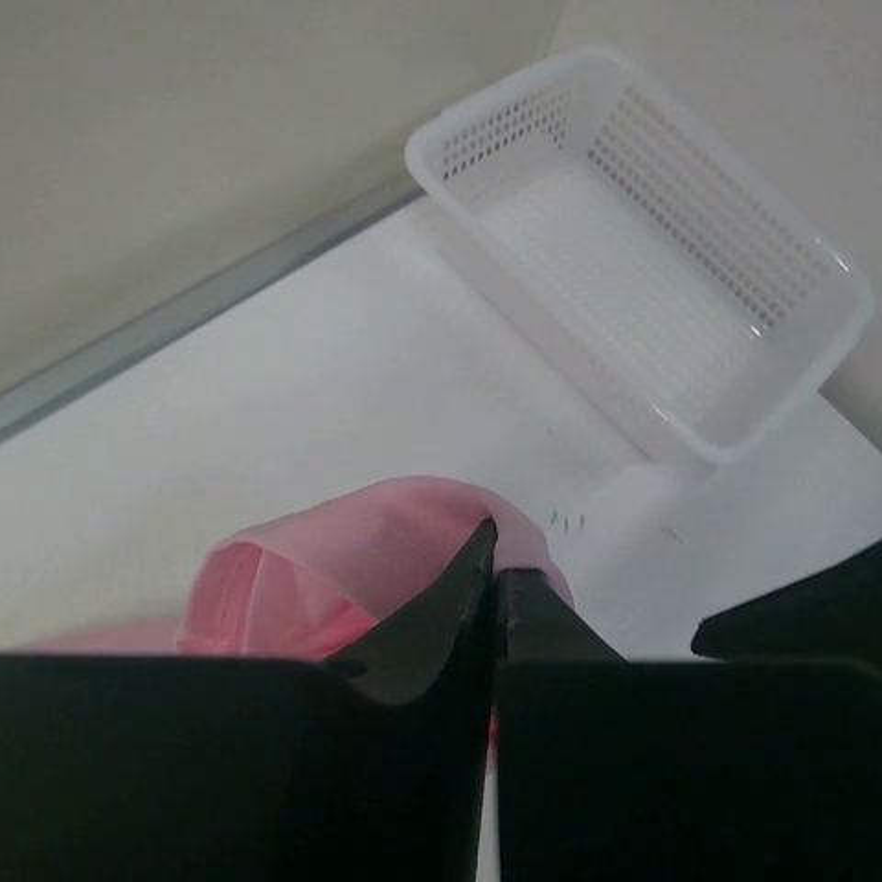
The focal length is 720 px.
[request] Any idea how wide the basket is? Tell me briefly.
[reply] Best guess: 249 mm.
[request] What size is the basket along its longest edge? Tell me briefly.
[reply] 352 mm, roughly.
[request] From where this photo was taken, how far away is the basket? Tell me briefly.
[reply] Estimated at 693 mm.
